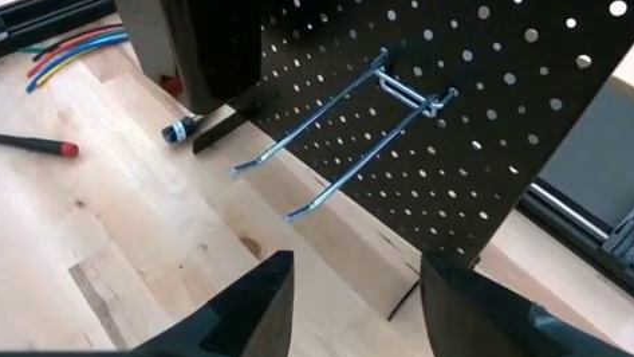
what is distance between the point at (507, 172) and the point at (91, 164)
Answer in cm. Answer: 39.3cm
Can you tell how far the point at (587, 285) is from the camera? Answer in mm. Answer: 384mm
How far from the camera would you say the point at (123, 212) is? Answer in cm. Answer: 41.2cm
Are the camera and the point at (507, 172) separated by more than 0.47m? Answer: nope
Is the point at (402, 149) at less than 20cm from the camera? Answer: nope
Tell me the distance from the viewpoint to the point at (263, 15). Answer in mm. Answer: 336mm
